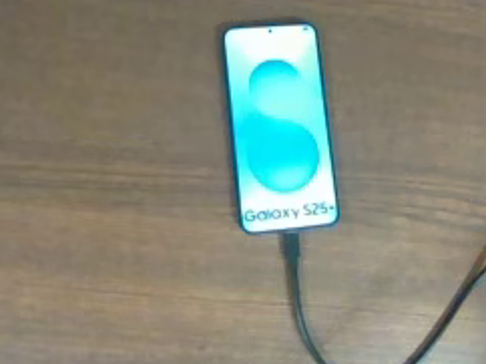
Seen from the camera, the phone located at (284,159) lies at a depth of 49.6cm.
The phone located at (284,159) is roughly 7.5cm across.
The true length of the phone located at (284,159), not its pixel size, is 15.8cm.
